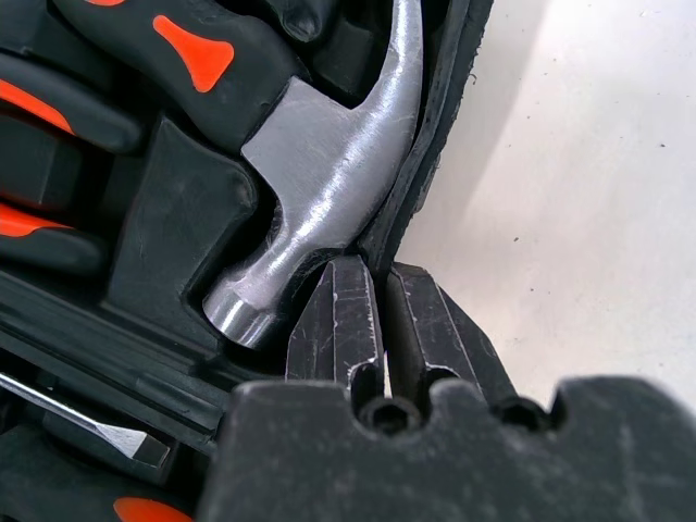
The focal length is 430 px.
Prompt: In the actual world, pixel (614, 337) is how far from pixel (334, 355)?
Response: 9.5cm.

Prompt: Tell me how far into the scene pixel (521, 348) sits, measured from the camera.
Response: 12.4cm.

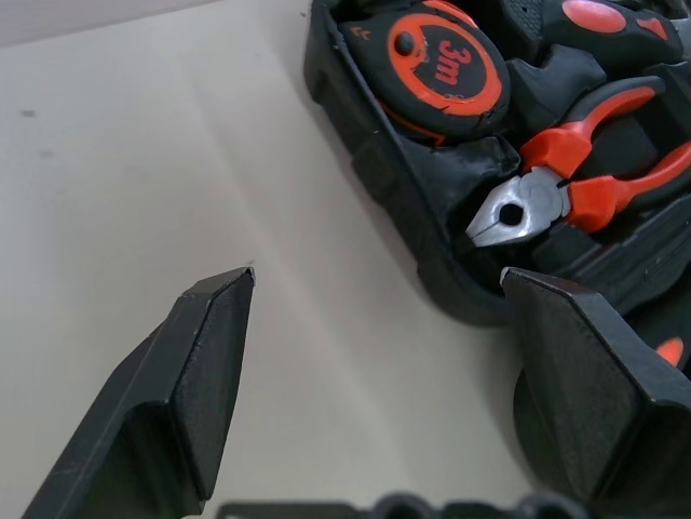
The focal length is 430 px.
Prompt: In the actual world, pixel (222, 431) is how far from pixel (638, 302)?
Response: 15.3cm.

Prompt: Tell me how far into the scene pixel (638, 302) sits, measured from the camera.
Response: 15.6cm.

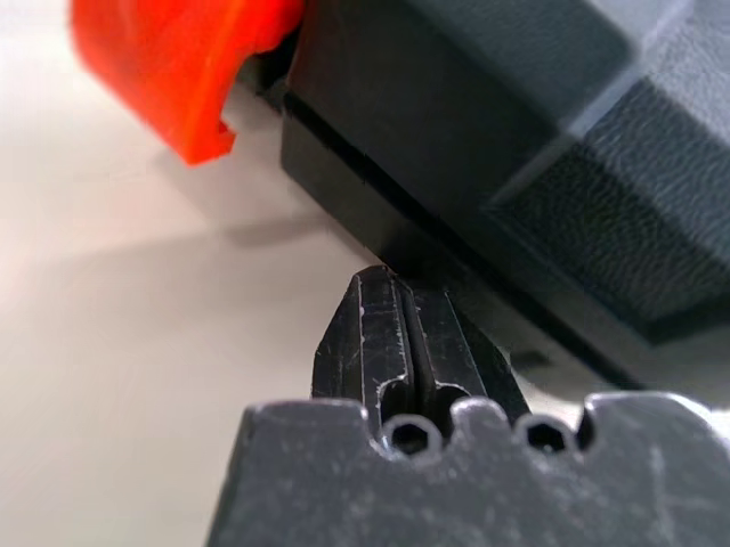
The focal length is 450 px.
Prompt: In the actual world, pixel (496, 311) is how far from pixel (550, 358)?
Response: 1.3cm.

Prompt: Tell me how far into the scene pixel (550, 358) sits, measured from the camera.
Response: 7.8cm.

